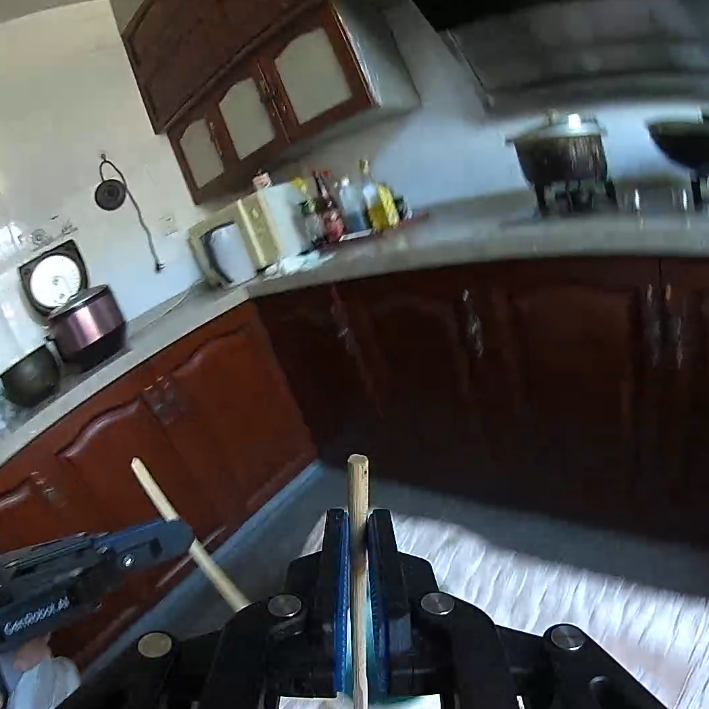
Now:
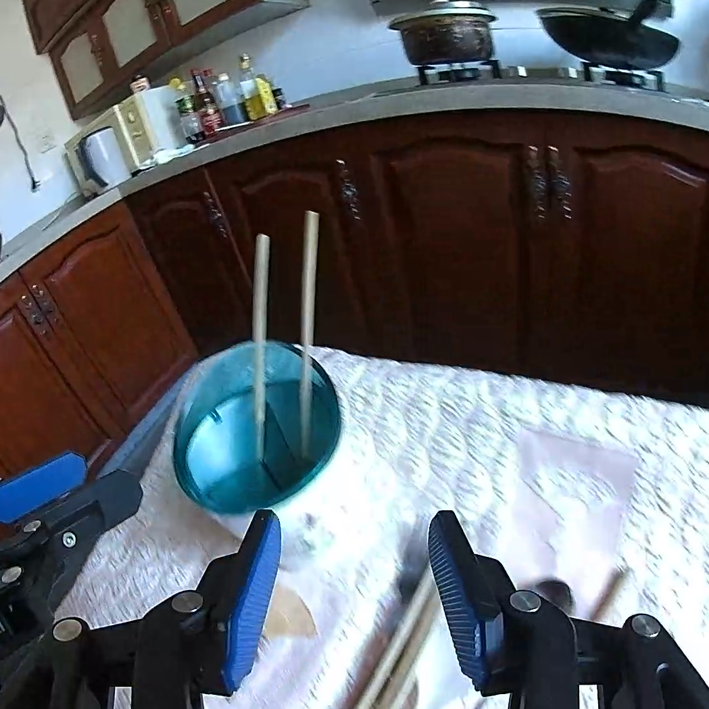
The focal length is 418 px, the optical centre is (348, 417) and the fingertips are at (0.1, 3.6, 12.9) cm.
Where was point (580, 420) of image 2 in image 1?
[654, 630]
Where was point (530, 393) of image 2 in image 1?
[618, 603]
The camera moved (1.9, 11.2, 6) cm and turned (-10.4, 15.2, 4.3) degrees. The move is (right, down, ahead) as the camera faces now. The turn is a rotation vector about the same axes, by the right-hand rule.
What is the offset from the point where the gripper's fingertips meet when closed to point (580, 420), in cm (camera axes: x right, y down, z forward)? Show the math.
In image 1: (654, 630)
Lens distortion: too large to triangulate
Depth ≈ 29.0 cm
Right of the camera ≈ 18.2 cm
Down from the camera ≈ 0.2 cm
Offset = (right, down, depth) - fingertips = (18.2, 0.2, 29.0) - (0.1, 3.6, 12.9) = (18.1, -3.4, 16.1) cm
Would the fingertips close on that exact spot? no
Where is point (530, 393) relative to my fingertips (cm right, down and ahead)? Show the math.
In image 1: (618, 603)
Lens distortion: too large to triangulate
Depth ≈ 31.6 cm
Right of the camera ≈ 14.8 cm
Down from the camera ≈ -1.9 cm
Offset = (right, down, depth) - fingertips = (14.8, -1.9, 31.6) - (0.1, 3.6, 12.9) = (14.7, -5.5, 18.7) cm
Would the fingertips close on that exact spot? no
